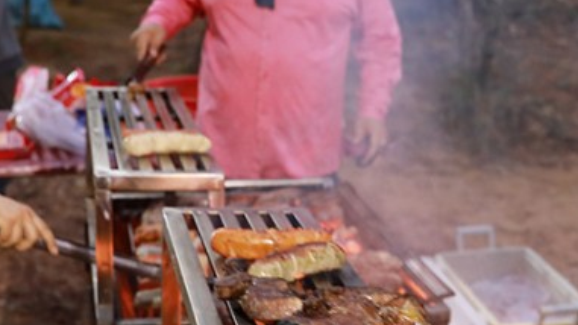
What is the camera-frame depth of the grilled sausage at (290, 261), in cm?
229.5
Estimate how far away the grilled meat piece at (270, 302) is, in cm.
206.8
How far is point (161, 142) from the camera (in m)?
3.307
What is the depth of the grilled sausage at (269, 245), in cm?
240.4
